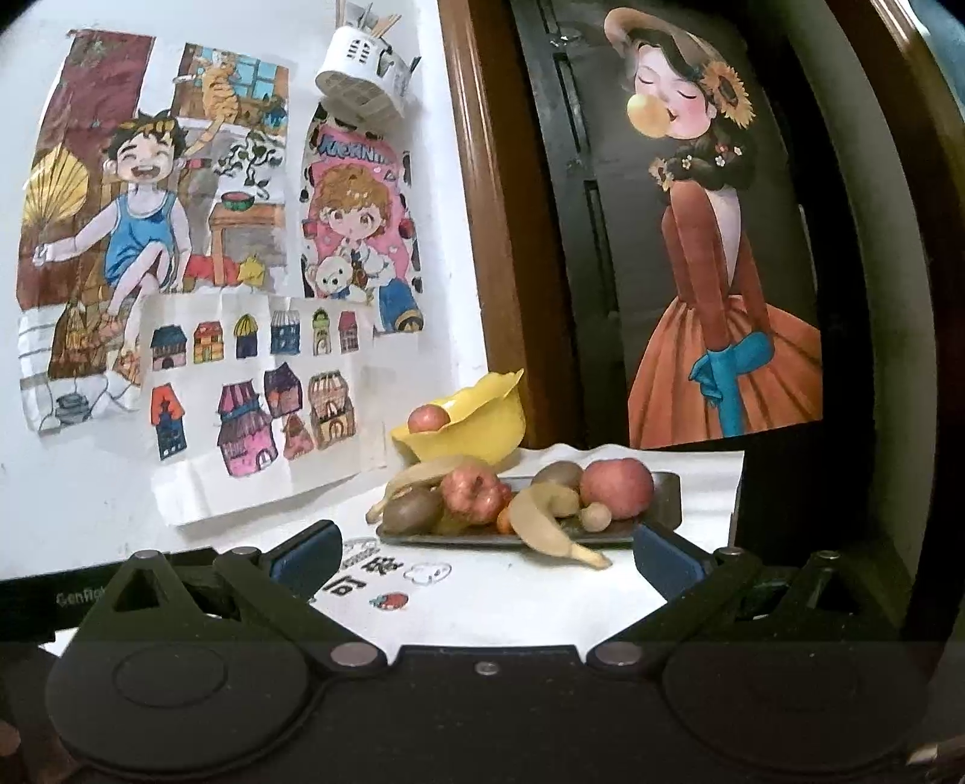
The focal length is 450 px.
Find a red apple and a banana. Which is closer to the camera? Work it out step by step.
Red apple: pixel (619, 487), depth ≈ 40.7 cm
Banana: pixel (543, 525), depth ≈ 34.7 cm
Depths: 34.7 < 40.7
Closer: banana
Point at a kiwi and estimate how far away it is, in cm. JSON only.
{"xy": [412, 511], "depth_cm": 44.4}
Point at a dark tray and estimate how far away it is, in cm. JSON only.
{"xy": [664, 483], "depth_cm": 48.0}
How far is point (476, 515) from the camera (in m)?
0.451
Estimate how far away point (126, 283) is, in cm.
36.1
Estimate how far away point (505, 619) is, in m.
0.292
